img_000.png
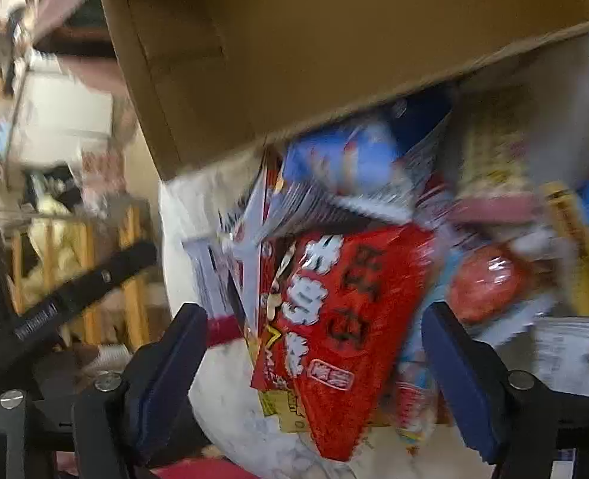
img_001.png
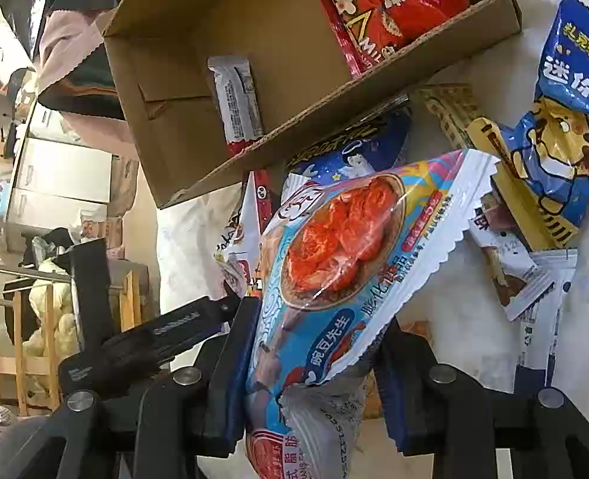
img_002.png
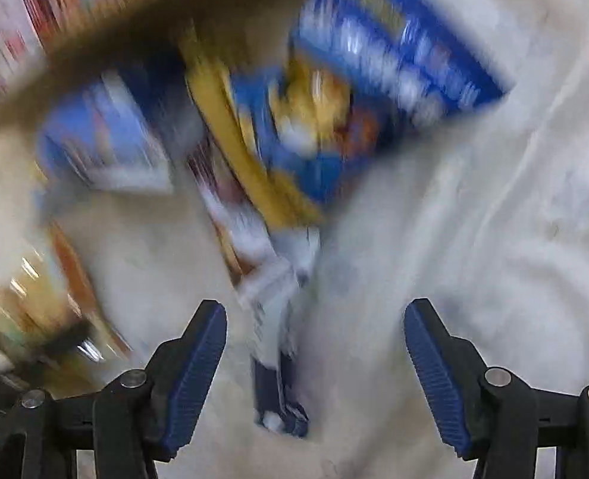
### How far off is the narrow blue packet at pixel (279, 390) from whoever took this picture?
Somewhere near 14.1 centimetres.

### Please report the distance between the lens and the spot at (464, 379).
Close to 7.5 centimetres.

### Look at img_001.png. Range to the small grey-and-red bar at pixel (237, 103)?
29.1 centimetres or so.

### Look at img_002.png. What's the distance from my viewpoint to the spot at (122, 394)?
Maybe 7.2 centimetres.

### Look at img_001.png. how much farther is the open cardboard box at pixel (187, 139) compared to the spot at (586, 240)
18.9 centimetres more distance.

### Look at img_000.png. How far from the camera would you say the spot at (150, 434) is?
Around 7.1 centimetres.

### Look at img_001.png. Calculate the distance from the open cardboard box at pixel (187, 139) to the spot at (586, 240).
Roughly 31.4 centimetres in a straight line.

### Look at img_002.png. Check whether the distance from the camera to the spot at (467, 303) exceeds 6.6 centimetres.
yes

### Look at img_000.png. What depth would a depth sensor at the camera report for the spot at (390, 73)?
Around 20.2 centimetres.

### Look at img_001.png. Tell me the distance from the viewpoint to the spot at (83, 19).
It's roughly 51.7 centimetres from the lens.

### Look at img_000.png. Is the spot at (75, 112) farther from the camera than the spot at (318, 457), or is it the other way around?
The spot at (75, 112), I'd say.

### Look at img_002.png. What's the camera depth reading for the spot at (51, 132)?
Roughly 13.6 centimetres from the viewpoint.

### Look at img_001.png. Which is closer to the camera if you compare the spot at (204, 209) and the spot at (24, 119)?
Going with the spot at (204, 209).

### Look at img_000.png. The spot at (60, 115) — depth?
It's roughly 210.4 centimetres from the lens.

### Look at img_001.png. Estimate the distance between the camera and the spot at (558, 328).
12.5 centimetres.

